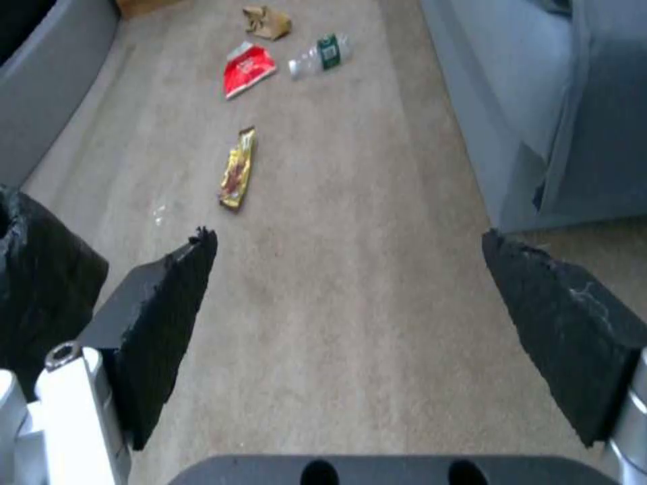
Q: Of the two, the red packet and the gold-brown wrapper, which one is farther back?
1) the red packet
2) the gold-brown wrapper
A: 1
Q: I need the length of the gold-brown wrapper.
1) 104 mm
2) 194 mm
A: 2
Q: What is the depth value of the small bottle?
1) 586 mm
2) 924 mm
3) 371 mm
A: 2
